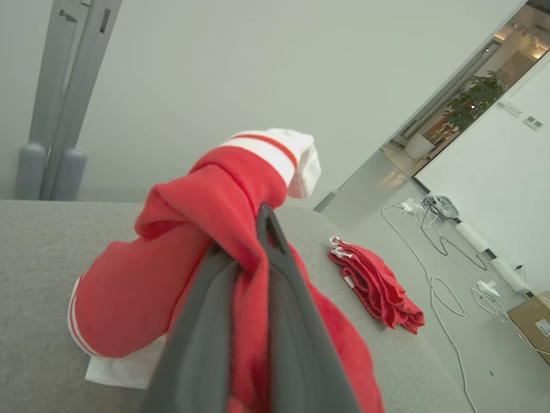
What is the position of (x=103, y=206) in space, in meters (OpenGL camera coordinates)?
(-0.199, 0.000, -0.304)

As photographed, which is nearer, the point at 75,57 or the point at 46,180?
the point at 75,57

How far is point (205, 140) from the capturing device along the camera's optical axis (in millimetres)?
643

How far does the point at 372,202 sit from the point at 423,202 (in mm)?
1142

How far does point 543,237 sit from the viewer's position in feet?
8.892

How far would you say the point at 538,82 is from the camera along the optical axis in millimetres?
2935

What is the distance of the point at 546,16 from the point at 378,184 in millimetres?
3184

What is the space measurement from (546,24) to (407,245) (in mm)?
3742

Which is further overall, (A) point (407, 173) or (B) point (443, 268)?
(A) point (407, 173)

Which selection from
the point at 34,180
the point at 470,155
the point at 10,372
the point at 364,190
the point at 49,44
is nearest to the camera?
the point at 10,372

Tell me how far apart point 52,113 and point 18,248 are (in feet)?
1.058

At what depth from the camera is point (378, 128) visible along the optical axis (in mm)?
990

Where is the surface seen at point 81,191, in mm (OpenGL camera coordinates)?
(-427, 32, -569)

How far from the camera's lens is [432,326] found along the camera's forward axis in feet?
5.008

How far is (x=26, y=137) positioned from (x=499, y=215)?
12.184 feet

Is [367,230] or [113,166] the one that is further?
[367,230]

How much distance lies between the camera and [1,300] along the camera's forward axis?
18.0cm

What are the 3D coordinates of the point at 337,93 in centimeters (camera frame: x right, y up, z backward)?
(16.5, 30.0, -75.2)

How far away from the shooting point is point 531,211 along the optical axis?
280.7 centimetres

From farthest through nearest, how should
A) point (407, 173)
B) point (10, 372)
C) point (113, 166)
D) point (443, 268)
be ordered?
point (407, 173)
point (443, 268)
point (113, 166)
point (10, 372)

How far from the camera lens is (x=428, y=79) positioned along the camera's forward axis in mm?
914

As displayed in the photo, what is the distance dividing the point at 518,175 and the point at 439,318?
2195 mm

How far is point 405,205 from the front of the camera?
2.867m
